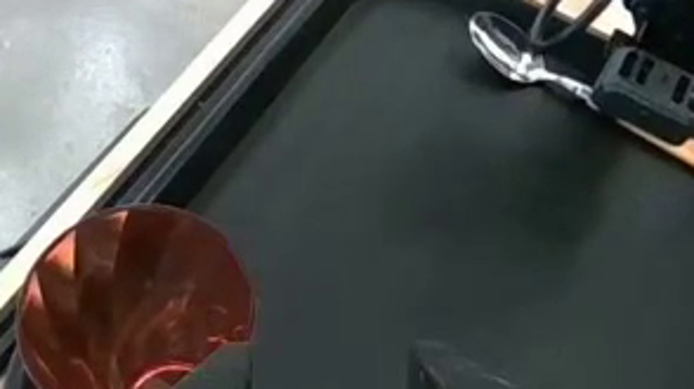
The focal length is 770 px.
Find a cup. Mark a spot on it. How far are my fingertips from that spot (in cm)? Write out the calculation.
Where the fingertips would meet: pixel (341, 381), depth ≈ 11.0 cm
Cup: pixel (138, 314), depth ≈ 34.6 cm
Forward = object depth - fingertip depth = 34.6 - 11.0 = 23.6 cm
Right of the fingertips ≈ -7.0 cm
Down from the fingertips ≈ 1.1 cm
Distance = sqrt(forward^2 + right^2 + down^2) = sqrt(23.6^2 + (-7.0)^2 + 1.1^2) = 24.6 cm
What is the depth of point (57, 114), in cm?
159.2
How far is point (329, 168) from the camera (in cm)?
50.3
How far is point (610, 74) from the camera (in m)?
0.414
